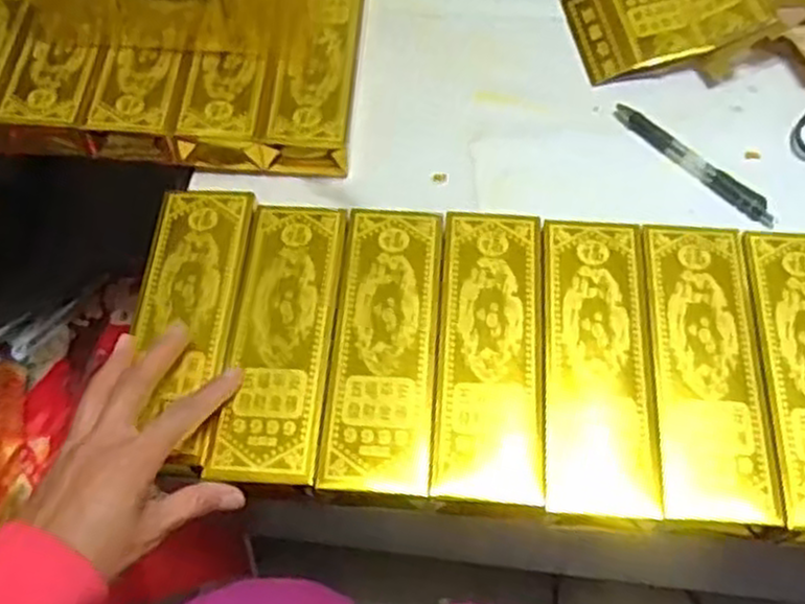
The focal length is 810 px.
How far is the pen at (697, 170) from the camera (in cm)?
61.3
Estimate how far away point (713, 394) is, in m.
0.493
